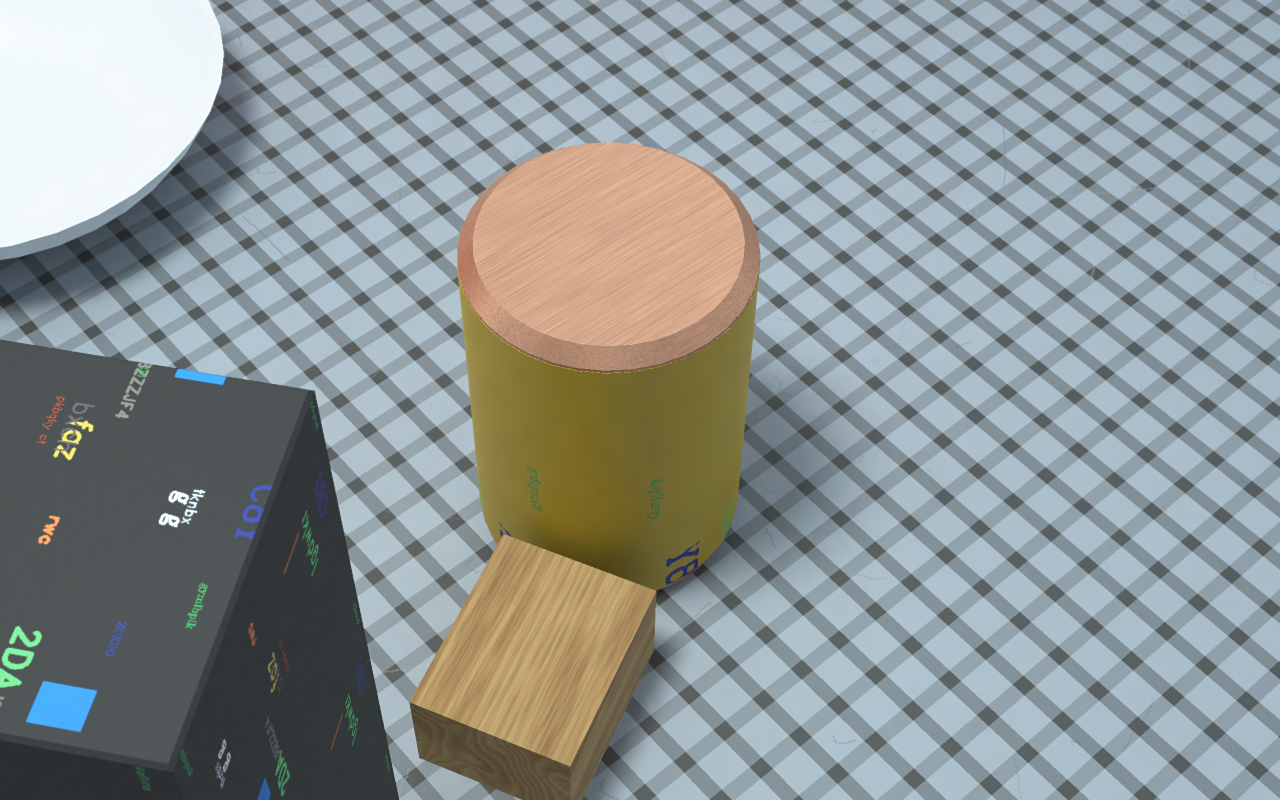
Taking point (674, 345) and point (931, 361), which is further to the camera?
point (931, 361)

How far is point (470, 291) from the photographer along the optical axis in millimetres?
450

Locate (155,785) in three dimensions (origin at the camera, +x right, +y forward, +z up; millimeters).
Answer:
(-70, 273, -56)

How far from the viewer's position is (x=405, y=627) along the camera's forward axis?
0.52 meters

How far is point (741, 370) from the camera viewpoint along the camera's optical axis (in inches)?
18.56

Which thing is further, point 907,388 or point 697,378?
point 907,388

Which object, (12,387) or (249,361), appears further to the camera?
(249,361)

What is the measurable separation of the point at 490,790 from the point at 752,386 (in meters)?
0.15

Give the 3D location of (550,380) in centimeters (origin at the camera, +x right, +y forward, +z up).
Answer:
(-2.1, 44.4, 0.5)

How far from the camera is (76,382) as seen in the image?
1.012 ft

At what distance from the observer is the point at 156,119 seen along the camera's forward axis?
0.62 meters

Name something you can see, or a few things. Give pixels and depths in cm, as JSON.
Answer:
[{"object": "block", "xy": [534, 674], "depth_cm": 47.4}]

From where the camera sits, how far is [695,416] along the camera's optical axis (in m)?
0.46

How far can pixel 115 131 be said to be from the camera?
624 mm

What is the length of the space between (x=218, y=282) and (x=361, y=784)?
0.24m

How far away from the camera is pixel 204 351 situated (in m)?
0.57

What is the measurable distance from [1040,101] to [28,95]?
0.34 m

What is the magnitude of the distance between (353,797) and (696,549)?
15.5 cm
